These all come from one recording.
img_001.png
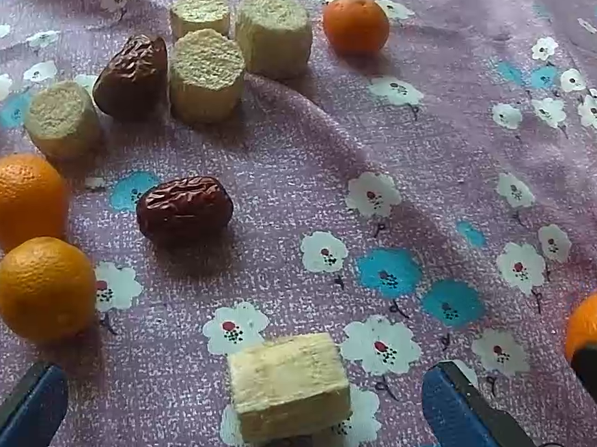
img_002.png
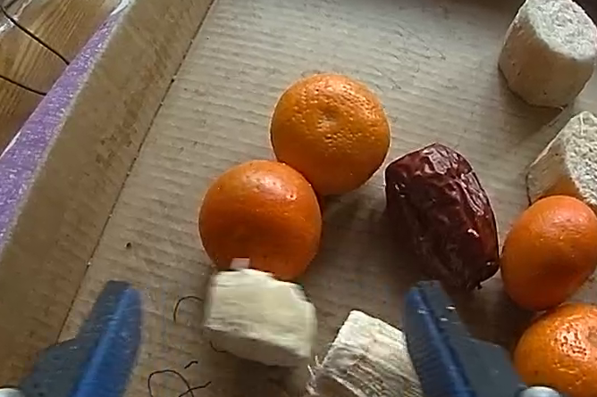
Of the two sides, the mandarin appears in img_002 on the right.
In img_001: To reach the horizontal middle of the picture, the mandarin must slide right.
